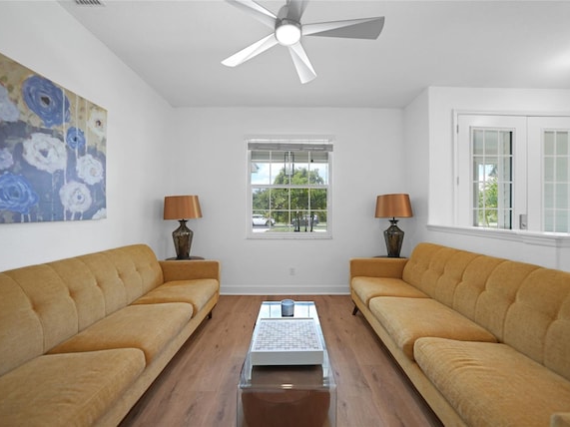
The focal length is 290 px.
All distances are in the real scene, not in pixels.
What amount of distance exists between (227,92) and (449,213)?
319cm

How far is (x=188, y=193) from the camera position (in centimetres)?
428

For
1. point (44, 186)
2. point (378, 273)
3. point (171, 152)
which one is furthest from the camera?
point (171, 152)

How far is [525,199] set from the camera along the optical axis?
140 inches

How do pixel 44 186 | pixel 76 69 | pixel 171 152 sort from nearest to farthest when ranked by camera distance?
1. pixel 44 186
2. pixel 76 69
3. pixel 171 152

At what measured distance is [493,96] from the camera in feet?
11.7

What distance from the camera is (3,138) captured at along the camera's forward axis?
5.60 feet

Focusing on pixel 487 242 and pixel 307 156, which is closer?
pixel 487 242

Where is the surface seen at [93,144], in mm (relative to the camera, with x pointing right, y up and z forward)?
(-1634, 592, 2513)

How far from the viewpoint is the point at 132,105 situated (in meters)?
3.21

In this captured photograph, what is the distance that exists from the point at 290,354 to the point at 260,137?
10.7 ft

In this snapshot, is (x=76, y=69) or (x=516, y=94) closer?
(x=76, y=69)

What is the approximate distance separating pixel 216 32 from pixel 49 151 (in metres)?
1.58

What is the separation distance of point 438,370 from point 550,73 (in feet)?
11.9

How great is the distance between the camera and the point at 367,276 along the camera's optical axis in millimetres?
3390

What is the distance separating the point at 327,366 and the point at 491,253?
1784 millimetres

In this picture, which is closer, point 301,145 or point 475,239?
point 475,239

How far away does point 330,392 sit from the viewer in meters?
1.43

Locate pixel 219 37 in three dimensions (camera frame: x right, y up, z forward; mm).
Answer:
(-573, 1537, 2544)

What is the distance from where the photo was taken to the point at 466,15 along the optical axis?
223 centimetres

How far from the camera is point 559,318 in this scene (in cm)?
145

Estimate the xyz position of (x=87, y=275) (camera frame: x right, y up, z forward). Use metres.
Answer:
(-1.41, -0.45, 2.11)

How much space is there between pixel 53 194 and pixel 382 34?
2.87 metres
